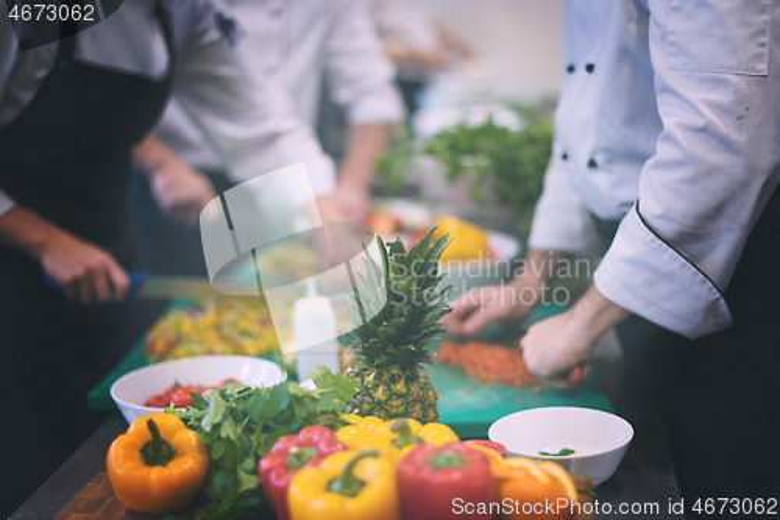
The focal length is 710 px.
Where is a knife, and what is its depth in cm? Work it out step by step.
Location: (172, 286)
Edges: (44, 283), (256, 289)
Size in pixels = √((256 − 44)² + (289 − 283)²) = 212 px
Physical size ≈ 32.7 cm
Distance = focal length × physical size ÷ size in pixels = 710 × 32.7 ÷ 212 = 109.5 cm
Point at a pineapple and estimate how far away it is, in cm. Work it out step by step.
Location: (400, 331)
Edges: (387, 419), (431, 230)
Size in pixels = √((431 − 387)² + (419 − 230)²) = 194 px
Physical size ≈ 18.6 cm
Distance = focal length × physical size ÷ size in pixels = 710 × 18.6 ÷ 194 = 68.1 cm
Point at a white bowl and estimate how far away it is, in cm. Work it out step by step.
Location: (186, 375)
Edges: (111, 394), (275, 364)
Size in pixels = √((275 − 111)² + (394 − 364)²) = 167 px
Physical size ≈ 18.8 cm
Distance = focal length × physical size ÷ size in pixels = 710 × 18.8 ÷ 167 = 79.9 cm
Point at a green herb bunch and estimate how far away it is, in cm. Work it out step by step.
Location: (485, 160)
Edges: (382, 158), (548, 160)
Size in pixels = √((548 − 382)² + (160 − 158)²) = 166 px
Physical size ≈ 29.1 cm
Distance = focal length × physical size ÷ size in pixels = 710 × 29.1 ÷ 166 = 124.5 cm
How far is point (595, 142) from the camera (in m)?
0.79
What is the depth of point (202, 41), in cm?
107.0
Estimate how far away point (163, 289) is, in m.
1.09
